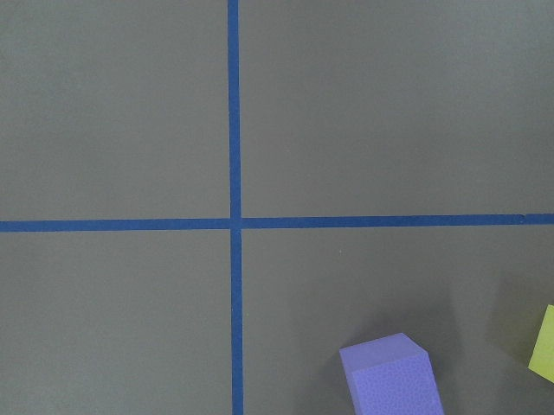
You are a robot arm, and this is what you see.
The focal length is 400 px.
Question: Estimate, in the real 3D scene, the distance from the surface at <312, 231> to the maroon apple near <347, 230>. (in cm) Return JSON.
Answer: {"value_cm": null}

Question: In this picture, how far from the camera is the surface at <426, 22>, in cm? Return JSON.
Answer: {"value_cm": 37.8}

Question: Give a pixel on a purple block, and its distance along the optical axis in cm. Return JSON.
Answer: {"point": [389, 379], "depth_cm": 30.9}

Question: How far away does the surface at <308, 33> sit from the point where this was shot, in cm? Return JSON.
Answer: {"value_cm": 37.6}

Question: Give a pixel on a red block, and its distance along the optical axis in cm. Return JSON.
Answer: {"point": null, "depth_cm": null}

